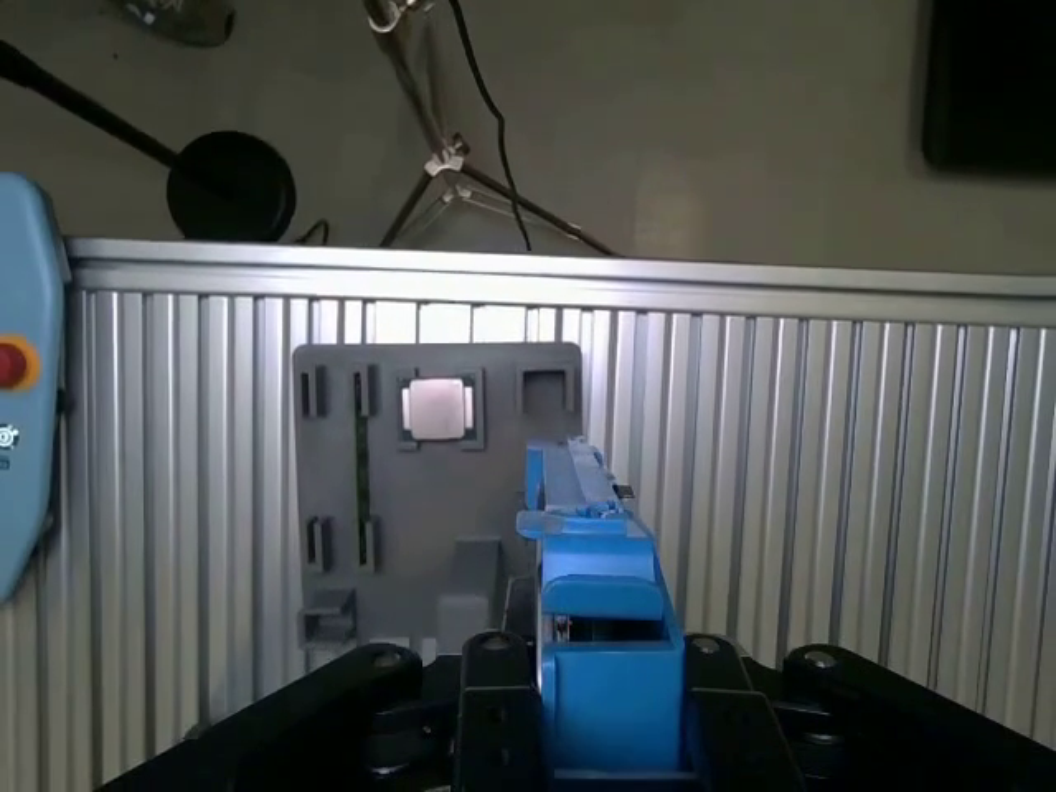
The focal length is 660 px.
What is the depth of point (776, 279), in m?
0.47
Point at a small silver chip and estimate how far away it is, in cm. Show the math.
Position in the image: (436, 410)
Edge pixels: (401, 410), (476, 410)
Size in the image = 476 - 401 = 75 px
True size ≈ 5.1 cm
Distance from the camera = focal length * true size / size in the image = 660 * 5.1 / 75 = 44.9 cm
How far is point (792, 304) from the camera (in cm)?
47.6
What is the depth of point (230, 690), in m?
0.48
